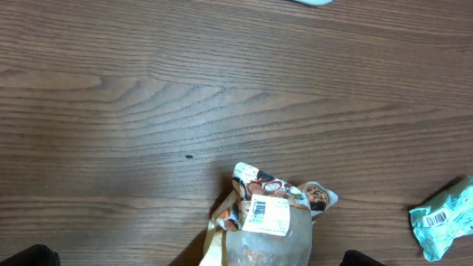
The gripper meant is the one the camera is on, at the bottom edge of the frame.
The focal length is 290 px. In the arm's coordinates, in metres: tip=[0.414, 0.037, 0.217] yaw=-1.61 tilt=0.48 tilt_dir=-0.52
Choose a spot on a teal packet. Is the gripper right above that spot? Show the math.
Teal packet: at (449, 218)
Spot straight below the gripper: (146, 183)
Gap right in the picture ≈ 0.386 m
Gap up in the picture ≈ -0.051 m
Picture right, in the arm's axes = (cos(yaw), sin(yaw)) = (cos(-1.61), sin(-1.61)) = (-0.039, -0.999)
Picture up, in the arm's axes = (-sin(yaw), cos(yaw)) = (0.999, -0.039)
Move = gap right × picture right + gap up × picture up = 0.386 × (-0.039, -0.999) + (-0.051) × (0.999, -0.039) = (-0.066, -0.384) m
Goal = tip + move = (0.414, 0.037) + (-0.066, -0.384) = (0.348, -0.347) m
Length of the move = √((-0.066)² + (-0.384)²) = 0.390 m
Lined up (within 0.02 m)? 0.390 ≥ 0.02, so no
